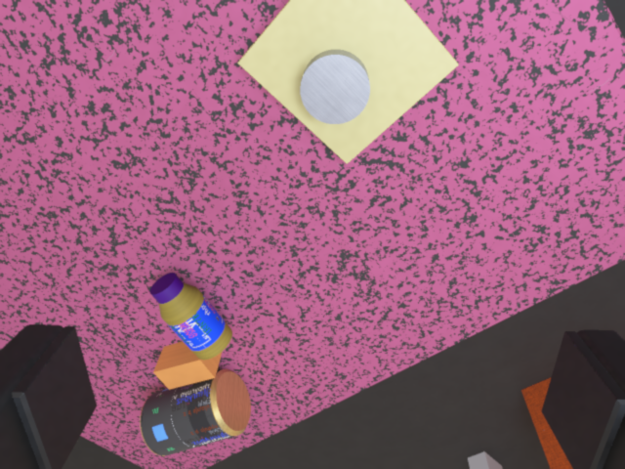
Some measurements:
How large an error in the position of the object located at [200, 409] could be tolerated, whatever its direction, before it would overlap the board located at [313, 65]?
0.292 m

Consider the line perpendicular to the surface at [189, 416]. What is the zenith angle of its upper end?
44°

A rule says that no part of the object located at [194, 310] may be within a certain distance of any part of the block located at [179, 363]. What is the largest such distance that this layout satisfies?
0.004 m

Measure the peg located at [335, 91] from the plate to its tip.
0.015 m

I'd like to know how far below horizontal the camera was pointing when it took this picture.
55°

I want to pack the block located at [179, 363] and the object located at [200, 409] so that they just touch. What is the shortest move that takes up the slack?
0.006 m

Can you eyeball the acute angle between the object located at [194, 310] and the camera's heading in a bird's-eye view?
31°

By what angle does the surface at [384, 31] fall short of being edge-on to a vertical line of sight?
90°

